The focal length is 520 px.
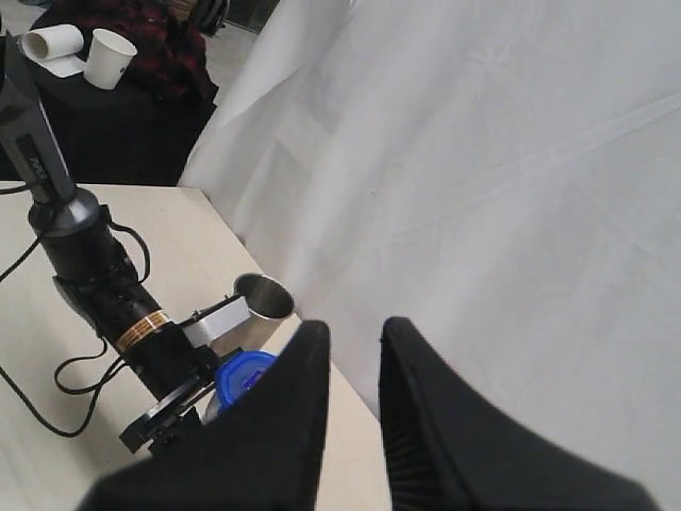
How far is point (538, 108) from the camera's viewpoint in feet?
2.222

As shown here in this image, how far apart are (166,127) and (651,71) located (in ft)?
2.870

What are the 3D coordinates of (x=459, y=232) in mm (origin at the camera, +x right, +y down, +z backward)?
(169, -2, -739)

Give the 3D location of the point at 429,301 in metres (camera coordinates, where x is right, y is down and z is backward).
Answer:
(0.132, 0.099, -0.767)

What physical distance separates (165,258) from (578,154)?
2.055ft

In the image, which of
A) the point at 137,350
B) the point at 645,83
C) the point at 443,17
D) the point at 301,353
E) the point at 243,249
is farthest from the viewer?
the point at 243,249

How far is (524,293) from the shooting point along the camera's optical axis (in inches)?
27.10

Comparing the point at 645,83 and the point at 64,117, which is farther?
the point at 64,117

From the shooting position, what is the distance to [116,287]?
477mm

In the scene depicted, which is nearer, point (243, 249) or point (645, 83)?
point (645, 83)

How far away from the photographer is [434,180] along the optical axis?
760 mm

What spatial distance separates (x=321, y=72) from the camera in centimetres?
87.2

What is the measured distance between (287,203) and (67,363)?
16.96 inches

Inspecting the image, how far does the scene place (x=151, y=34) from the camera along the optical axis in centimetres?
103.8

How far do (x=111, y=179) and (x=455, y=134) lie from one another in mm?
670

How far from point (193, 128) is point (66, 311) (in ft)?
2.007

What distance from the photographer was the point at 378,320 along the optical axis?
820mm

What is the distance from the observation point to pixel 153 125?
1064mm

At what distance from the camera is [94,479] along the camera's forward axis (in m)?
0.532

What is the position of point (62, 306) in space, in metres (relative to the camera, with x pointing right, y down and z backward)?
(-0.354, 0.092, -0.678)

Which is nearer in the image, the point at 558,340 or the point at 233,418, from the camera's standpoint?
the point at 233,418

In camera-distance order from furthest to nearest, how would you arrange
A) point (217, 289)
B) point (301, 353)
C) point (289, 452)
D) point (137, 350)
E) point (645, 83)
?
1. point (217, 289)
2. point (645, 83)
3. point (137, 350)
4. point (301, 353)
5. point (289, 452)

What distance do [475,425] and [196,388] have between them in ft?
1.405
